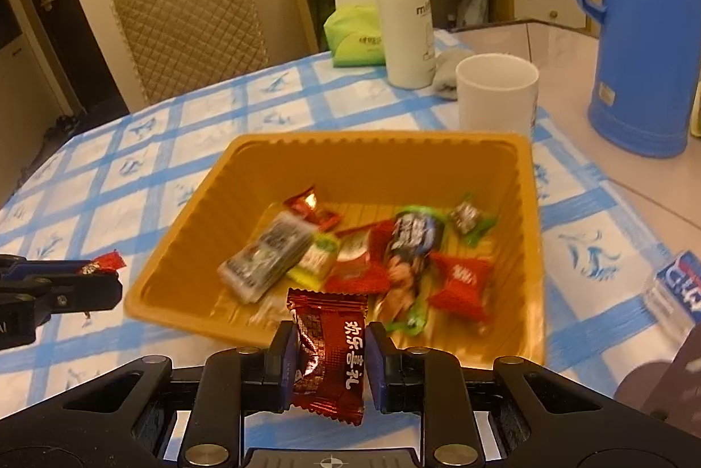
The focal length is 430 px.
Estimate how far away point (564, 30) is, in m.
0.63
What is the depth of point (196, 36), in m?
1.17
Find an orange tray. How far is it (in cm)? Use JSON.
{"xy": [196, 235], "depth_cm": 34.0}
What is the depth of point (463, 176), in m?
0.35
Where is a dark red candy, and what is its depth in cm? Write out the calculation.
Pixel: (328, 351)
Edges: (323, 416), (327, 293)
Size in the image = sqrt((327 - 323)**2 + (416 - 293)**2) = 123 px
Physical size ~ 4.2 cm
Depth = focal length * physical size / size in the image = 430 * 4.2 / 123 = 14.7 cm
